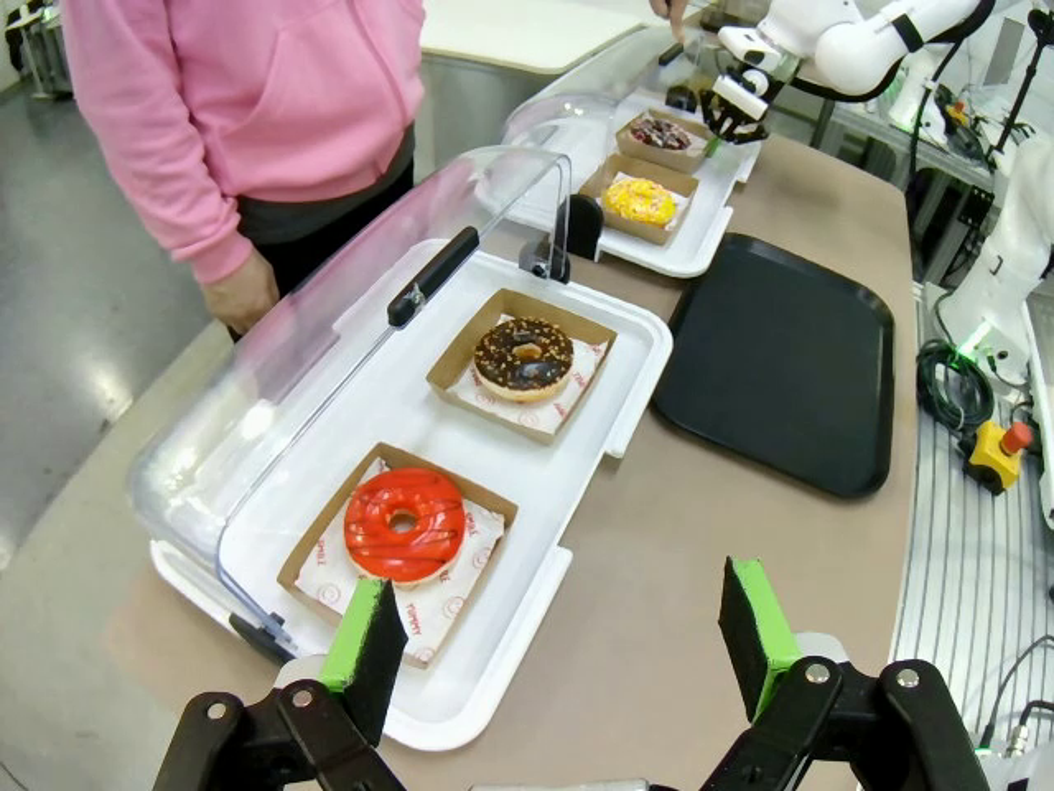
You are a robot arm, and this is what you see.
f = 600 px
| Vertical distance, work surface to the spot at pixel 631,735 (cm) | 0 |
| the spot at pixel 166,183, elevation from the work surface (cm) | 16 |
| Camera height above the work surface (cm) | 44 |
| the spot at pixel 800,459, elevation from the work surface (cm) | 0 |
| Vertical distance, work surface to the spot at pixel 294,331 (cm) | 19 |
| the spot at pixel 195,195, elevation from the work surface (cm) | 13 |
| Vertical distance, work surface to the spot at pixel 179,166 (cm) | 17 |
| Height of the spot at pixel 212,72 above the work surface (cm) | 25 |
